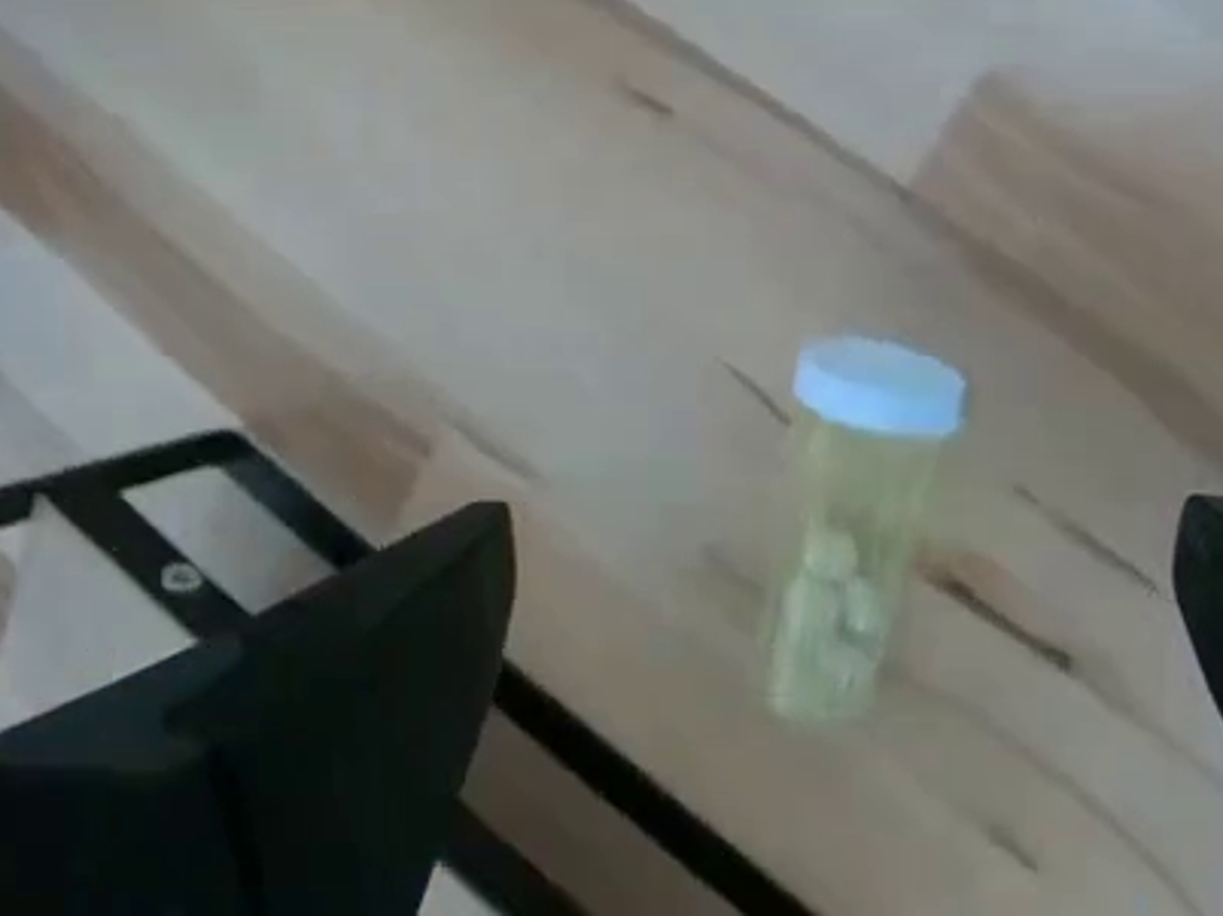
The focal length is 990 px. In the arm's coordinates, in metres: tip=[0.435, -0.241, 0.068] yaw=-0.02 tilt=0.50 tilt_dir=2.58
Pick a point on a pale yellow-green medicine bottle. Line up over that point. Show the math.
Pale yellow-green medicine bottle: at (844, 552)
Spot straight below the gripper: (979, 442)
Error right in the picture ≈ -0.024 m
Error up in the picture ≈ -0.021 m
Picture right, in the arm's axes = (cos(yaw), sin(yaw)) = (cos(-0.02), sin(-0.02)) = (1.000, -0.020)
Picture up, in the arm's axes = (-sin(yaw), cos(yaw)) = (0.020, 1.000)
Move = error right × picture right + error up × picture up = -0.024 × (1.000, -0.020) + (-0.021) × (0.020, 1.000) = (-0.024, -0.021) m
Target = tip + move = (0.435, -0.241) + (-0.024, -0.021) = (0.411, -0.262) m
Length of the move = √((-0.024)² + (-0.021)²) = 0.032 m
Lined up before the move (within 0.02 m)? 0.032 ≥ 0.02, so no
